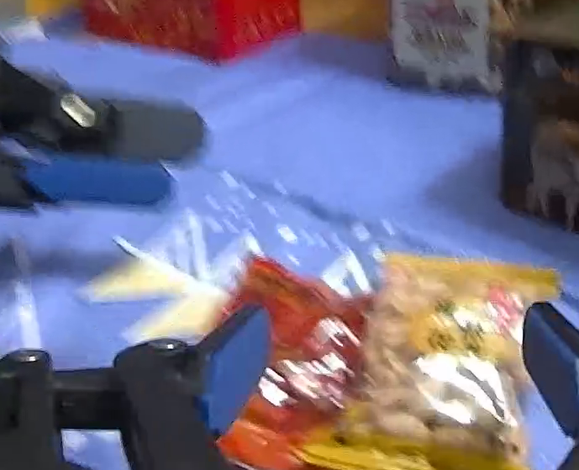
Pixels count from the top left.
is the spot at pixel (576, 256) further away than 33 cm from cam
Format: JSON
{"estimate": false}

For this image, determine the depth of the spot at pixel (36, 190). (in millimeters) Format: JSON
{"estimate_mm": 229}

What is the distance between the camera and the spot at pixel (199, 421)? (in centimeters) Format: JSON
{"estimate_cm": 7.7}

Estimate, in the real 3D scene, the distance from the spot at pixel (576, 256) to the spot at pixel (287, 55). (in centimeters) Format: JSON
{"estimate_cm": 30.3}

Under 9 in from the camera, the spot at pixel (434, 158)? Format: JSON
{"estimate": false}

